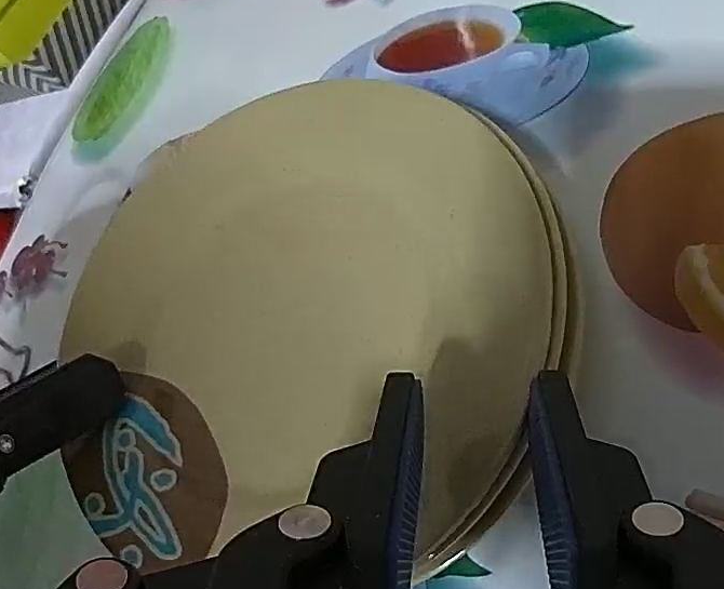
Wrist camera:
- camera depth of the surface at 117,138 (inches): 13.0
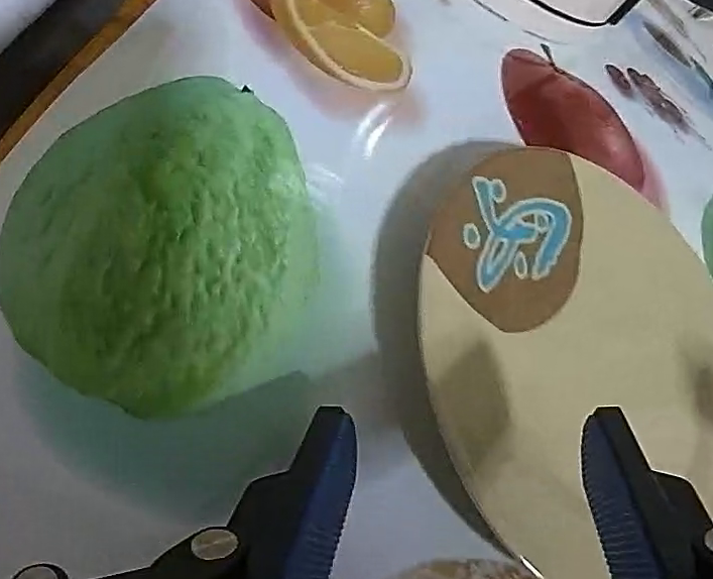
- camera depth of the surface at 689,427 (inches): 7.2
